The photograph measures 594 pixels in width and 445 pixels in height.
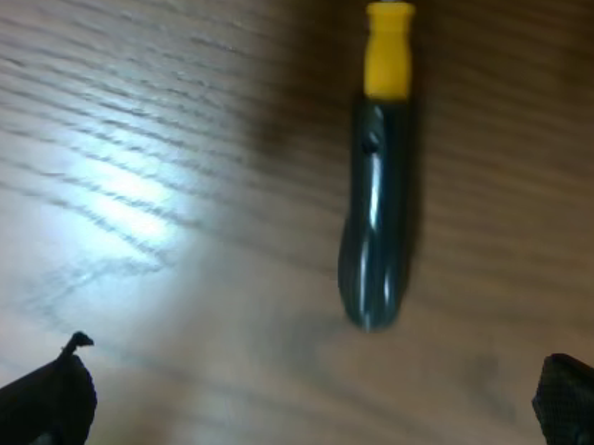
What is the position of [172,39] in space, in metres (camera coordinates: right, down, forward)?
(-0.035, -0.051, 0.130)

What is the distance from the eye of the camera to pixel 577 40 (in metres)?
0.128

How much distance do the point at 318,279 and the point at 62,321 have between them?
98 mm

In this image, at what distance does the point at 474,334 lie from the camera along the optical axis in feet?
0.577

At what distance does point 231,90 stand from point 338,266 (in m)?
0.064

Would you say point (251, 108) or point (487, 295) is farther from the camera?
point (487, 295)

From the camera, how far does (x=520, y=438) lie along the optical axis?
7.97 inches

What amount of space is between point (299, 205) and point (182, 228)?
0.133 ft

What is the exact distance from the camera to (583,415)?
7.7cm

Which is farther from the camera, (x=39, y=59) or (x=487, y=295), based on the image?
(x=487, y=295)

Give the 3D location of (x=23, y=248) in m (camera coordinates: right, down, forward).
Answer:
(-0.094, 0.009, 0.162)

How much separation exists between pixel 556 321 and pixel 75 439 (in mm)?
163

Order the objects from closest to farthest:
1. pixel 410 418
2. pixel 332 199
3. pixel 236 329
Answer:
pixel 332 199, pixel 236 329, pixel 410 418

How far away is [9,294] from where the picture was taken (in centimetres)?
17.1

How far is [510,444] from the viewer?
205 millimetres

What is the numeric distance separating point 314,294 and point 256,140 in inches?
2.36

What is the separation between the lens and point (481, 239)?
15.7 centimetres

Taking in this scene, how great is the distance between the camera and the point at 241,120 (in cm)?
14.0

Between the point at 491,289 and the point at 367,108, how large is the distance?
8.7 centimetres

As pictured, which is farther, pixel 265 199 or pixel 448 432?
pixel 448 432

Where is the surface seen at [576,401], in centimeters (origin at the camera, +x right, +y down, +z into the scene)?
(4.9, 3.1, 7.9)

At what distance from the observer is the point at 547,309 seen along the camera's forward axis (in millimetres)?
170

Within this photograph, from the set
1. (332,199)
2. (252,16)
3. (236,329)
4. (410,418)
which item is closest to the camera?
(252,16)
